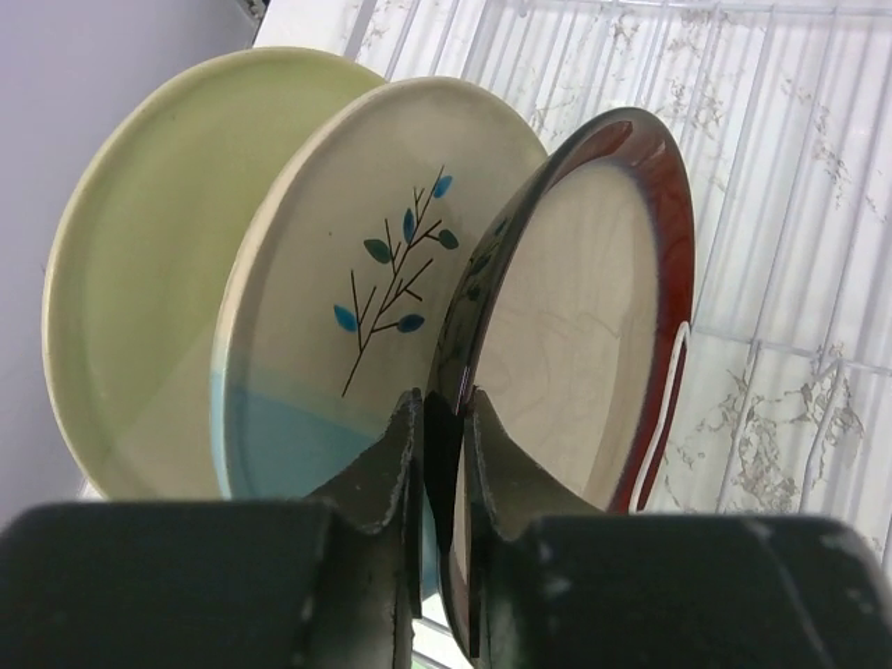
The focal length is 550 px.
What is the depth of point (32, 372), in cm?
38.1
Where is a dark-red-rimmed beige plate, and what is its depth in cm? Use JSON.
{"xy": [572, 305], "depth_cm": 20.7}
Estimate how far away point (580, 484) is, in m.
0.233
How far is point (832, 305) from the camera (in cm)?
28.4
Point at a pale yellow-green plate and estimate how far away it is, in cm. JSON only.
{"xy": [162, 205], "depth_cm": 17.8}
